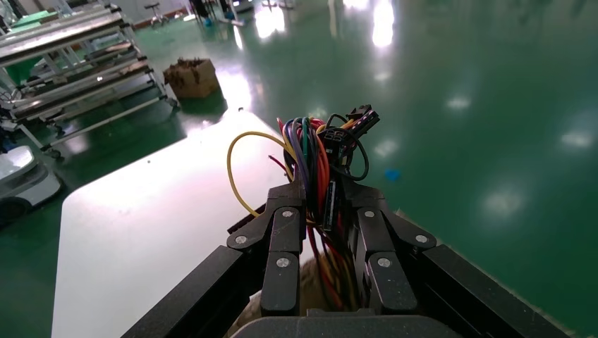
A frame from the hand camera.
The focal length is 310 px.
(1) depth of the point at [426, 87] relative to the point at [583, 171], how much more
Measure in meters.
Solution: 0.76 m
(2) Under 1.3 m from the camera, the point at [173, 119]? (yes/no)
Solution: no
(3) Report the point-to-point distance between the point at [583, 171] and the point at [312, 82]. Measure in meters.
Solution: 1.78 m
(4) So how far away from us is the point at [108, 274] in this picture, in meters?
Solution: 0.58 m
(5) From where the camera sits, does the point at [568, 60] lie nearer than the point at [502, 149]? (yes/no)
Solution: no
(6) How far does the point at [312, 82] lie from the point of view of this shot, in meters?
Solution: 2.49 m
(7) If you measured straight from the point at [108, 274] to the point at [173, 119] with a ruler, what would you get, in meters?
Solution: 2.08 m
